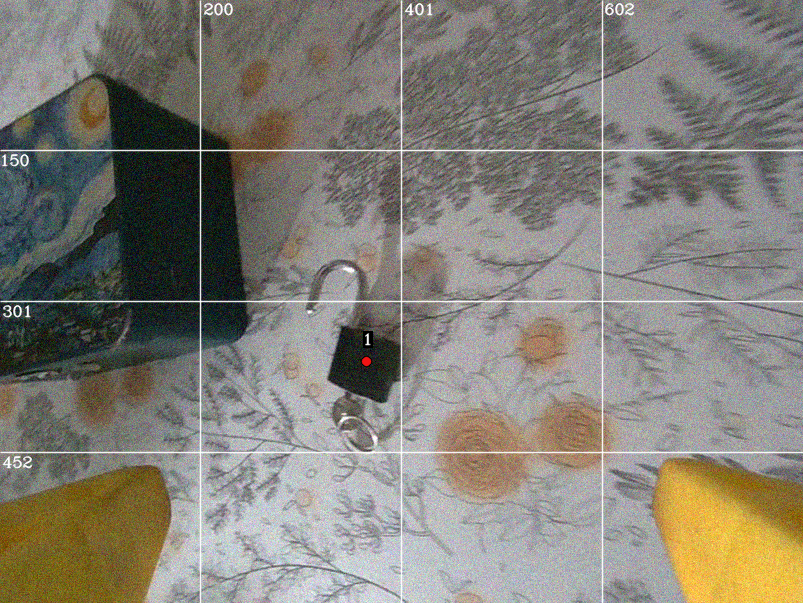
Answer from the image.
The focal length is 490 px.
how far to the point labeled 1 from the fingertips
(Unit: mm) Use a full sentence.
The Euclidean distance from the gripper fingertips to the point labeled 1 is 135 mm.
